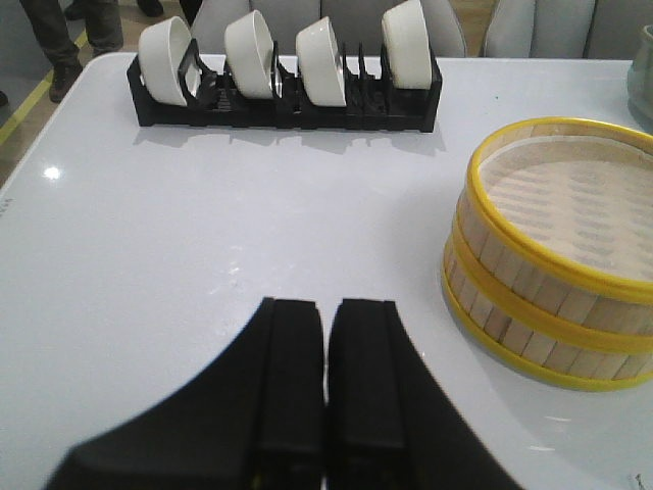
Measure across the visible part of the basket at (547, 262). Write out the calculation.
True size ≈ 23.4 cm
Opposite edges: (547, 118), (547, 381)
Size in pixels = 381 - 118 = 263 px
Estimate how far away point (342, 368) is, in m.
0.090
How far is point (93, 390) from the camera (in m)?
0.404
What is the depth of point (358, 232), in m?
0.545
